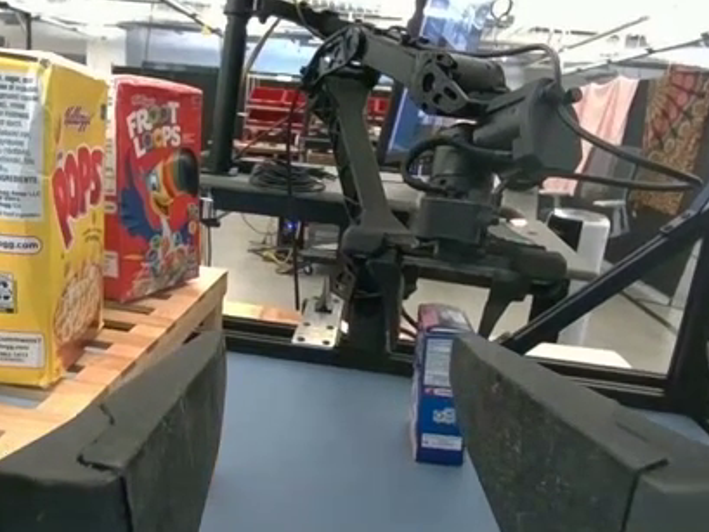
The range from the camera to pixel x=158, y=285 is 32.5 cm.
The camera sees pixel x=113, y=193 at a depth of 28.1 cm.
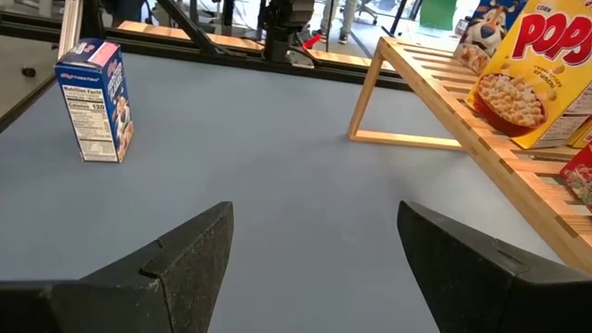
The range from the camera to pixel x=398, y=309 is 30.0 cm.
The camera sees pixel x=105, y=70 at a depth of 30.7 cm.
